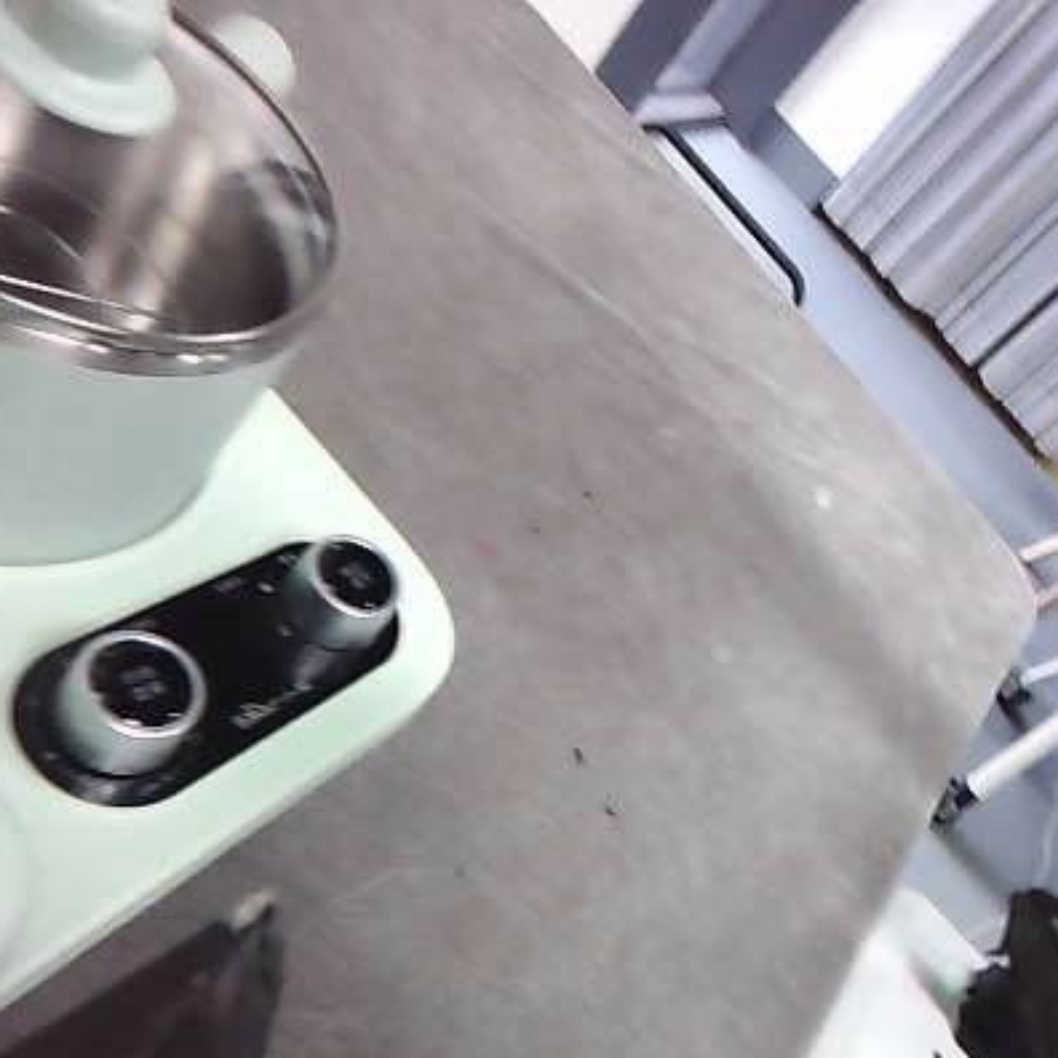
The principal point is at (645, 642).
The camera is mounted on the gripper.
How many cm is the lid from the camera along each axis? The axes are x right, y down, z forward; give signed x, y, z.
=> (-17.0, -13.8, 35.9)
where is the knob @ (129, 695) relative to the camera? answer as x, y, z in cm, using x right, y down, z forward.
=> (-13.2, 1.4, 31.2)
